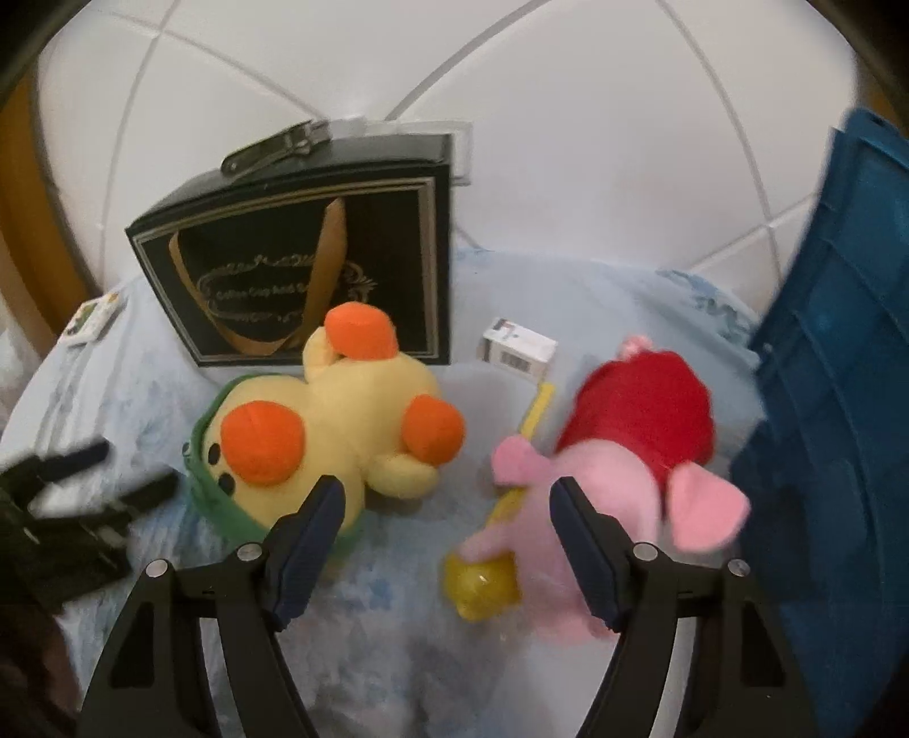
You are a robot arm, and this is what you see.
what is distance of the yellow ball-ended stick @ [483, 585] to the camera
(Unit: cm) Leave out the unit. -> 15.5
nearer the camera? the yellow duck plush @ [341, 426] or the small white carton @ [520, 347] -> yellow duck plush
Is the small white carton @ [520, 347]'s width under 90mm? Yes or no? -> Yes
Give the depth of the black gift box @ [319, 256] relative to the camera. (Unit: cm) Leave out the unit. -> 20.3
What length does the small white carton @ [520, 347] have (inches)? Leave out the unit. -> 2.4
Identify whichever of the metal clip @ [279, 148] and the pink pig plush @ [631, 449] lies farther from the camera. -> metal clip
